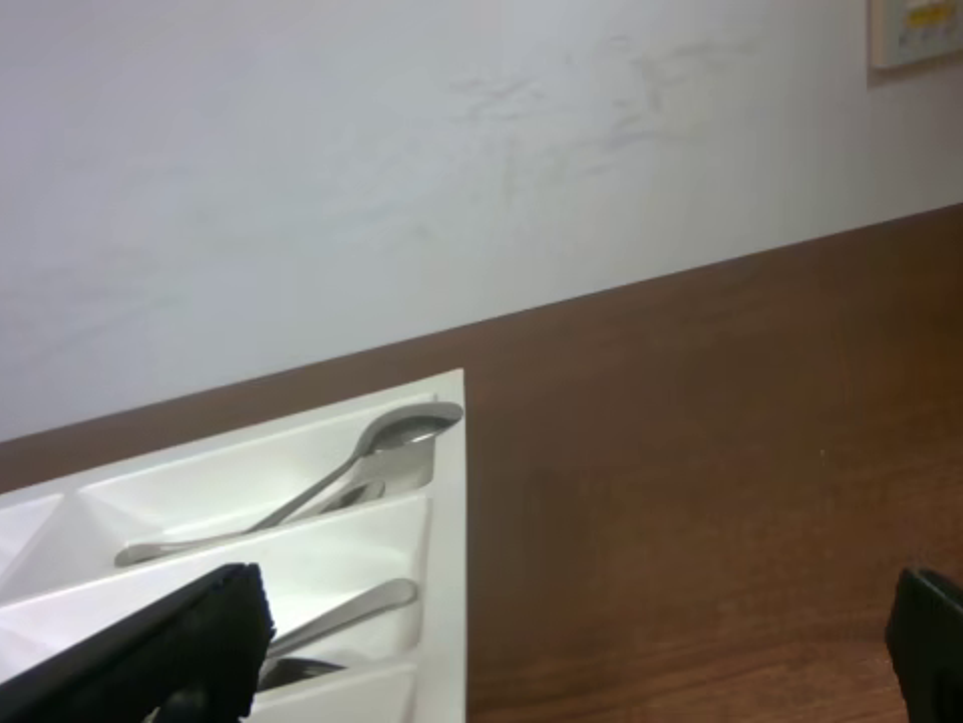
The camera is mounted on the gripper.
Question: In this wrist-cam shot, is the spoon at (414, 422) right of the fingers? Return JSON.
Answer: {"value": false}

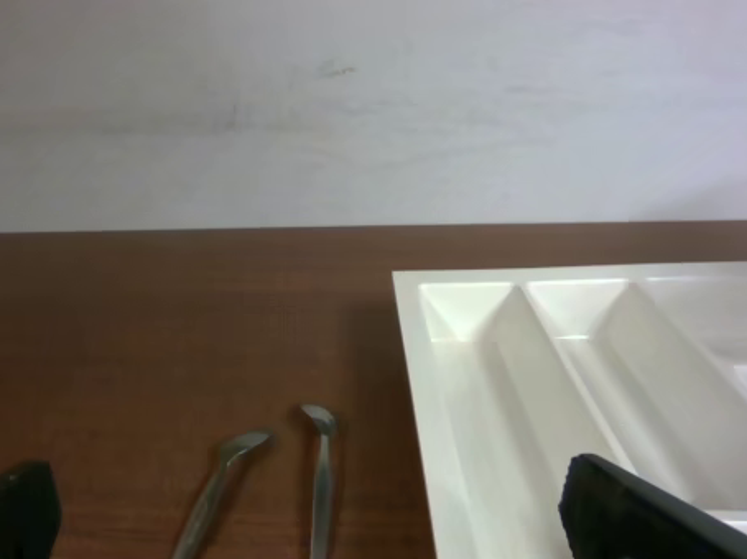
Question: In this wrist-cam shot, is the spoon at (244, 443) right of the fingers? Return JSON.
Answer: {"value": false}

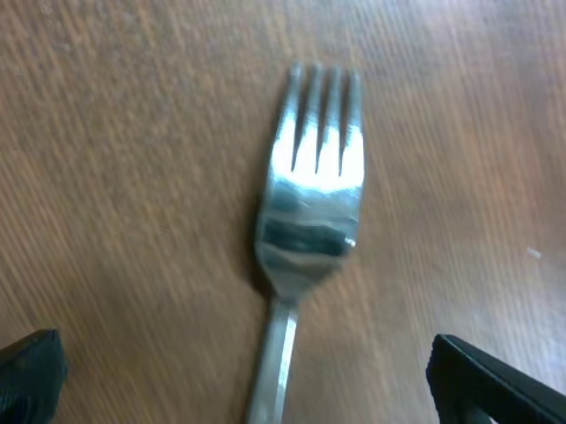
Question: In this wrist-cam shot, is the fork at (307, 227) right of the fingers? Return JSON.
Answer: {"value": true}

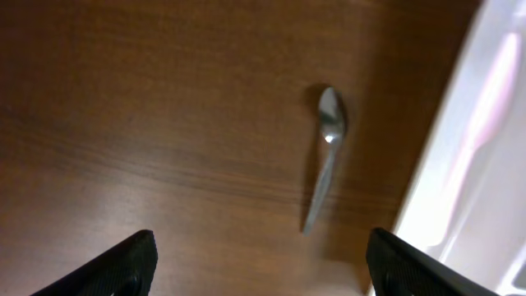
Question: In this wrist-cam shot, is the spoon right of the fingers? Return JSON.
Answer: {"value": true}

